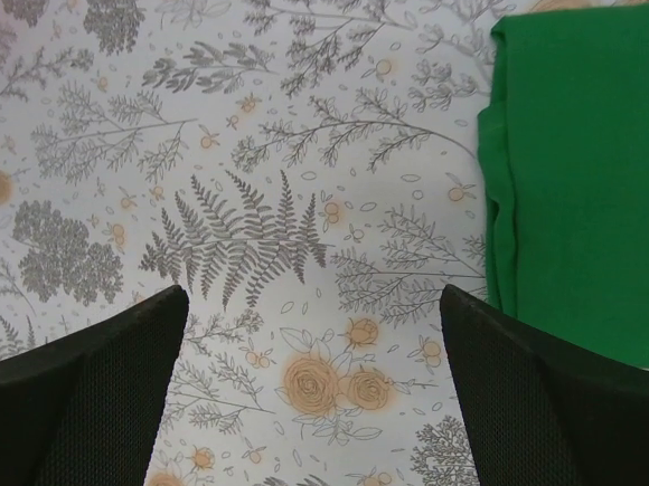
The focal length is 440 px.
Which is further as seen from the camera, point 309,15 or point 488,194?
point 309,15

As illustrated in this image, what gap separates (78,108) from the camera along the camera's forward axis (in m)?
0.35

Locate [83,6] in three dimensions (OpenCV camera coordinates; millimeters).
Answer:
(-191, -188, 338)

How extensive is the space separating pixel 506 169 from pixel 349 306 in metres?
0.13

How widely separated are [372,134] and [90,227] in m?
0.24

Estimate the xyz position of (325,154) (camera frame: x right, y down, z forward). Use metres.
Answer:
(0.000, -0.058, 0.286)

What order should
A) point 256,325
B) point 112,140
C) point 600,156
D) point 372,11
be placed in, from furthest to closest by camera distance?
point 112,140
point 256,325
point 372,11
point 600,156

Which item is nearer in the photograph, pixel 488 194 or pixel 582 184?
pixel 582 184

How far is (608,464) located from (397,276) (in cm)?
21.4

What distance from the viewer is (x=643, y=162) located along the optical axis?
0.700 ft

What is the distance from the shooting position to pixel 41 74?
359mm

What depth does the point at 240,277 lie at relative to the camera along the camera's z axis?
0.32m

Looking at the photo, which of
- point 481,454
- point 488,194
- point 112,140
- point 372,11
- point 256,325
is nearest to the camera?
point 481,454

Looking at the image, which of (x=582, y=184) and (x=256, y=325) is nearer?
(x=582, y=184)

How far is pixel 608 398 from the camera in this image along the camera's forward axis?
0.209 ft

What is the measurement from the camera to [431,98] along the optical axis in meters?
0.26

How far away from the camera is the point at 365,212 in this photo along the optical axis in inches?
11.08

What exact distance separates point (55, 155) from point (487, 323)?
381mm

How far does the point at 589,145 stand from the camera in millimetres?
218

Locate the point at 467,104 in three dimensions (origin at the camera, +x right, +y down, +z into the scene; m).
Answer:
(0.083, -0.081, 0.255)

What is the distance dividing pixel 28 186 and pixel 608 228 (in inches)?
17.06

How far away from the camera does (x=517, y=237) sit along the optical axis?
0.23 m

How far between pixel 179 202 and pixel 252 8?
146mm
